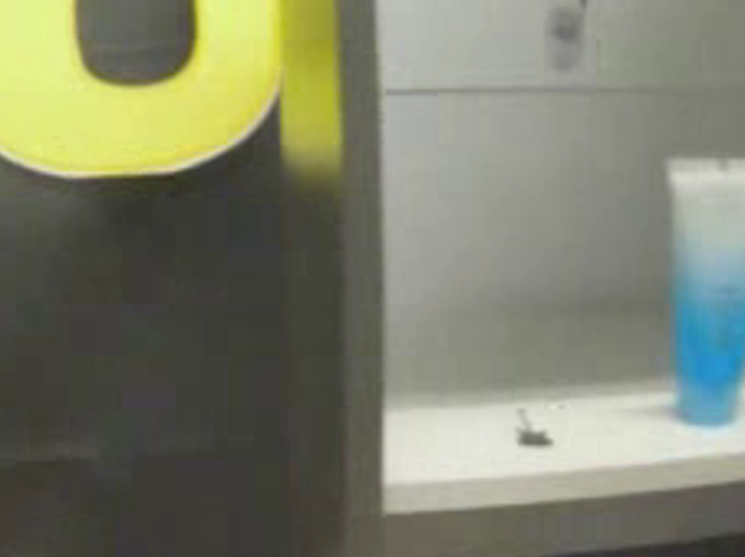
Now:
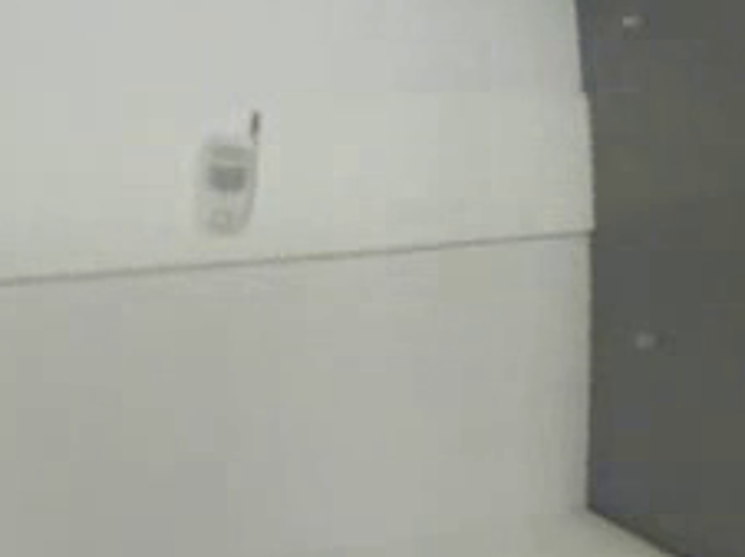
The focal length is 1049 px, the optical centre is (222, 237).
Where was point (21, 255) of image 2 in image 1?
[435, 76]
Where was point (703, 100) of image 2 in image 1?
out of view
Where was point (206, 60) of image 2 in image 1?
out of view
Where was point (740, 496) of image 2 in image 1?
out of view
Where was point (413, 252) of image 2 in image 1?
[688, 93]
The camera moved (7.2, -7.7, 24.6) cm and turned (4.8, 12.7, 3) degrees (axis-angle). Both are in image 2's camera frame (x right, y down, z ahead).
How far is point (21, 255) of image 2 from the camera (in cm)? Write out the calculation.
Match in image 1: (435, 76)
Lens distortion: too large to triangulate
Depth ≈ 46.3 cm
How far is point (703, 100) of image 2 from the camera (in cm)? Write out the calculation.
Match in image 1: out of view, so can't triangulate
Depth ≈ 42.3 cm
